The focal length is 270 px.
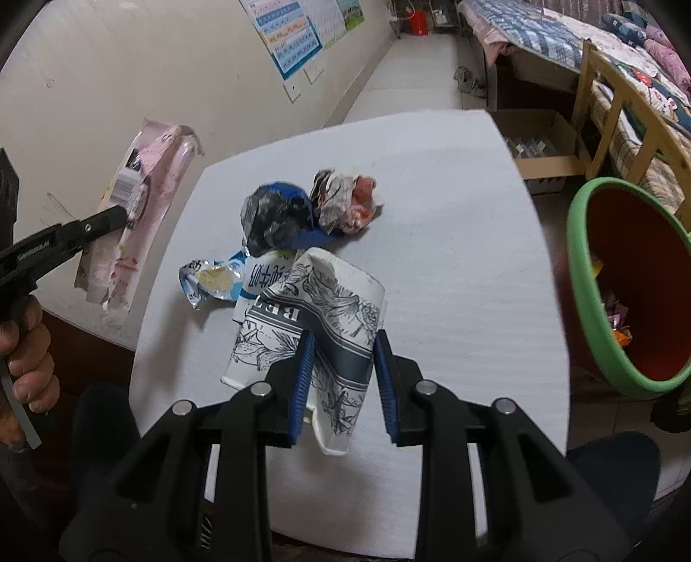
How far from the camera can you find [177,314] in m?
0.312

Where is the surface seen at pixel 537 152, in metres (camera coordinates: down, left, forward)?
(-0.368, -0.600, 0.605)

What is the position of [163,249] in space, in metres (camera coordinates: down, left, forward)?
(-0.053, 0.440, 0.542)

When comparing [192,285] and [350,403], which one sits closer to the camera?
[350,403]

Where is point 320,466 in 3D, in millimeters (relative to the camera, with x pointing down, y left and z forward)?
(166, 20, 181)

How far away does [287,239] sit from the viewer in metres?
0.214

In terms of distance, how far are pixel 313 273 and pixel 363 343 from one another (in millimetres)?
38

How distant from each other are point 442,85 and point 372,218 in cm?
141.2

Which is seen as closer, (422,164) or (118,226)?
(118,226)

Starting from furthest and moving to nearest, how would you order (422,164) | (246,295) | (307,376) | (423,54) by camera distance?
1. (423,54)
2. (422,164)
3. (246,295)
4. (307,376)

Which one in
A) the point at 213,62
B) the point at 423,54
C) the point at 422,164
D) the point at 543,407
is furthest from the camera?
the point at 423,54

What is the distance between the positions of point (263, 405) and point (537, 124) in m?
0.945

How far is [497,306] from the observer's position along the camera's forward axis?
0.653ft

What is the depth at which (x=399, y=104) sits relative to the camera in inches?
45.06

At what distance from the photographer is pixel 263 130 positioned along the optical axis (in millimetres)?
769

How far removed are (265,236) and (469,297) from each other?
0.581 feet

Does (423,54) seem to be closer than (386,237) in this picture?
No

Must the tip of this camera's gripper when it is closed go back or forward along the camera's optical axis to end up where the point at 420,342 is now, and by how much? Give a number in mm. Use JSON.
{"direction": "forward", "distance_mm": 79}

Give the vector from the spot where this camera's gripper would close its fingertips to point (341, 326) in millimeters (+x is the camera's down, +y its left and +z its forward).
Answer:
(-14, 2, -23)

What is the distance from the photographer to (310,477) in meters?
0.178

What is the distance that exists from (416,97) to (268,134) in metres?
0.855

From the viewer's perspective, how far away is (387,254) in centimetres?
25.5

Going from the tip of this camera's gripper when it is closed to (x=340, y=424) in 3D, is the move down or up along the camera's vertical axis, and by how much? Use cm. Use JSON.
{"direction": "down", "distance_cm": 3.1}

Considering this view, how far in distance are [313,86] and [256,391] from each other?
121.4cm

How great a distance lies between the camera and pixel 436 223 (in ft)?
0.832

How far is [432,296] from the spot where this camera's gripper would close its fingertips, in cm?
12.2

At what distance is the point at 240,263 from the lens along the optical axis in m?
0.293
